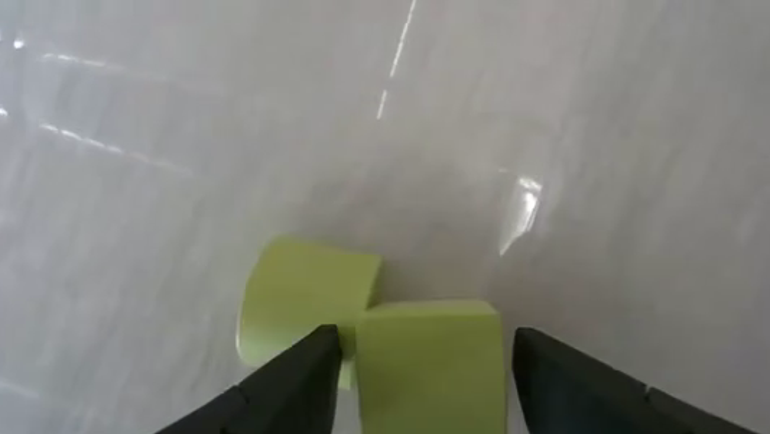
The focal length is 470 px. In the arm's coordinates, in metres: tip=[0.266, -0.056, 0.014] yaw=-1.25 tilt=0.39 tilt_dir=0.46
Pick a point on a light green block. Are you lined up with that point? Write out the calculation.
Light green block: at (431, 373)
Where the gripper would land: (428, 346)
Gap right in the picture ≈ 0.001 m
Gap up in the picture ≈ -0.004 m
Picture right, in the arm's axes = (cos(yaw), sin(yaw)) = (cos(-1.25), sin(-1.25)) = (0.315, -0.949)
Picture up, in the arm's axes = (-sin(yaw), cos(yaw)) = (0.949, 0.315)
Move = gap right * picture right + gap up * picture up = 0.001 * (0.315, -0.949) + (-0.004) * (0.949, 0.315) = (-0.003, -0.002) m
Goal = tip + move = (0.266, -0.056) + (-0.003, -0.002) = (0.263, -0.058) m
Length of the move = sqrt((-0.003)^2 + (-0.002)^2) = 0.004 m
Lined up (within 0.02 m)? 0.004 < 0.02, so yes
